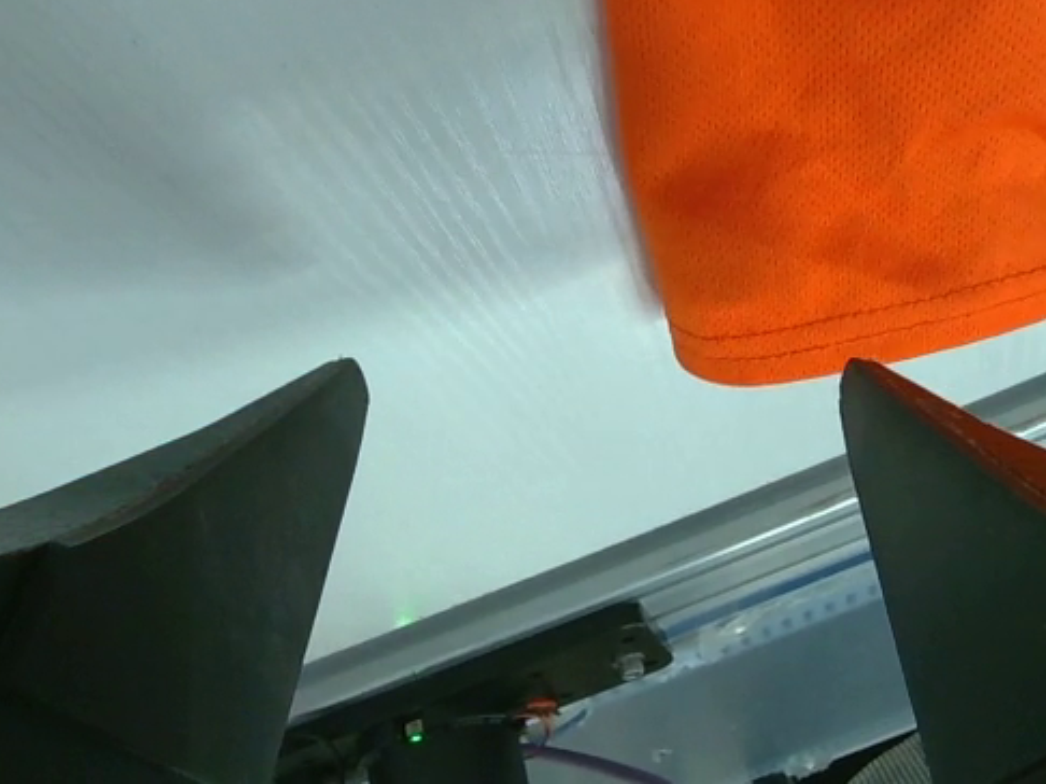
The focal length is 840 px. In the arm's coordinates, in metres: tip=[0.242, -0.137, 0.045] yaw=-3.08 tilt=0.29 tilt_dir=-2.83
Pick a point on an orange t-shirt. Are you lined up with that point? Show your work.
Orange t-shirt: pixel (950, 3)
Where the gripper would land: (520, 245)
Gap right in the picture ≈ 0.070 m
Gap up in the picture ≈ 0.056 m
Picture right, in the arm's axes = (cos(yaw), sin(yaw)) = (cos(-3.08), sin(-3.08)) = (-0.998, -0.062)
Picture up, in the arm's axes = (-sin(yaw), cos(yaw)) = (0.062, -0.998)
Move = gap right · picture right + gap up · picture up = 0.070 · (-0.998, -0.062) + 0.056 · (0.062, -0.998) = (-0.066, -0.060) m
Goal = tip + move = (0.242, -0.137) + (-0.066, -0.060) = (0.176, -0.197) m
Distance to move = √((-0.066)² + (-0.060)²) = 0.089 m
Lined up (within 0.02 m)? 0.089 ≥ 0.02, so no
